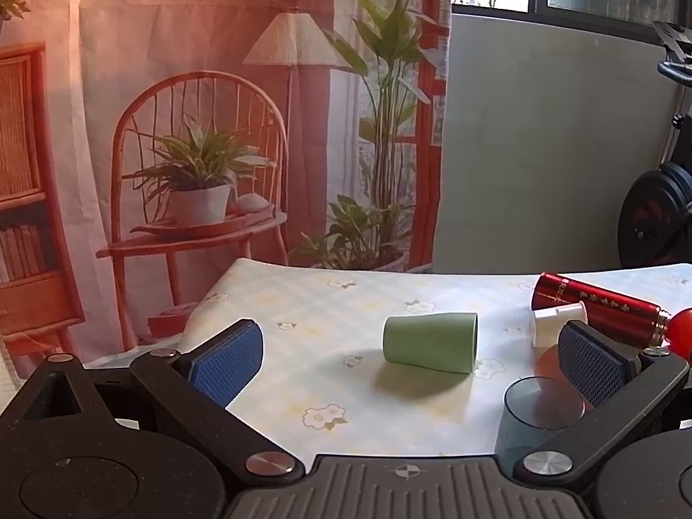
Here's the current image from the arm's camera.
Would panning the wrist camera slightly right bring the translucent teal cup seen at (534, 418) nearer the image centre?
yes

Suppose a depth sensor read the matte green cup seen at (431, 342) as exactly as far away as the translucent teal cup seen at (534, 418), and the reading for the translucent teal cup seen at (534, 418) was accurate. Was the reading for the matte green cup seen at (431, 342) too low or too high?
too low

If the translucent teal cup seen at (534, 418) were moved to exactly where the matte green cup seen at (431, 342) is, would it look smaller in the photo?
yes

